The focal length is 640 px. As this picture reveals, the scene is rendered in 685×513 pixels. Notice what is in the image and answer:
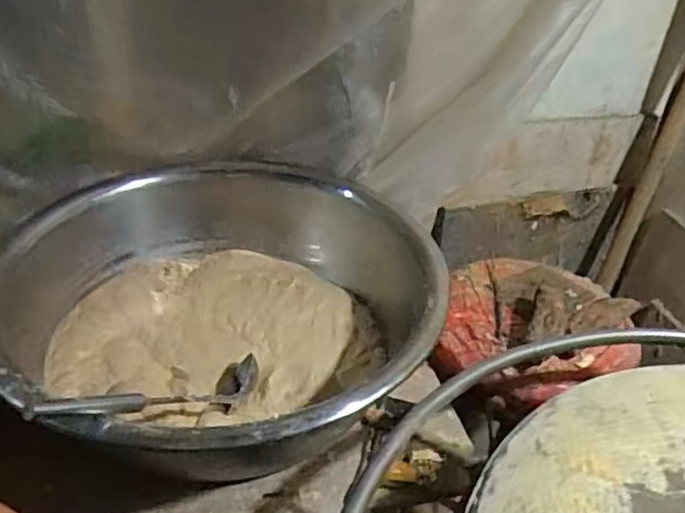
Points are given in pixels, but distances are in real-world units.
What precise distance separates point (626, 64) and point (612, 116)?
102mm

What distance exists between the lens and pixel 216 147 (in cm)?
108.1

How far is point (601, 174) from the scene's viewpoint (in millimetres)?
1286

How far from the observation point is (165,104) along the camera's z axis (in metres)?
1.05

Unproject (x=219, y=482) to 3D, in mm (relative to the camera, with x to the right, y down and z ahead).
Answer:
(-149, 275, 778)

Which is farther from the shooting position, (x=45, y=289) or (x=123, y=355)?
(x=45, y=289)

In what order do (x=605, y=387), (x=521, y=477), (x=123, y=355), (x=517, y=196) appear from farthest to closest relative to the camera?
(x=517, y=196) > (x=123, y=355) > (x=605, y=387) > (x=521, y=477)

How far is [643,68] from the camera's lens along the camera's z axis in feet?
3.92

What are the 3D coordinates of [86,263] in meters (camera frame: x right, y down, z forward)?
(-0.402, 0.011, 1.015)

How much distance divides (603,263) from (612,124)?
287 millimetres

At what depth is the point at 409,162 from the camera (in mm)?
1070

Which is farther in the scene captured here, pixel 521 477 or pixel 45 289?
pixel 45 289

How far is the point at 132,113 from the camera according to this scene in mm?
1041

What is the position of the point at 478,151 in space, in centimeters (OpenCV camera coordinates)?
(22.4, -17.3, 104.7)

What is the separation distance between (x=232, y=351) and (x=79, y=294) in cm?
28.5

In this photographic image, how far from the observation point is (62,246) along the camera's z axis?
1.00m

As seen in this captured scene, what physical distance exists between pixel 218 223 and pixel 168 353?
0.28 metres

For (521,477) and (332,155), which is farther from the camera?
(332,155)

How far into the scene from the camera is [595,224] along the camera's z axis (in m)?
1.31

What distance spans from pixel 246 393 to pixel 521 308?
443 millimetres

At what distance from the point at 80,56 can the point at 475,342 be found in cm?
73.7

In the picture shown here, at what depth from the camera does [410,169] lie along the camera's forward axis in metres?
1.07

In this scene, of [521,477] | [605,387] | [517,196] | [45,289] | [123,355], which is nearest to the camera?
[521,477]
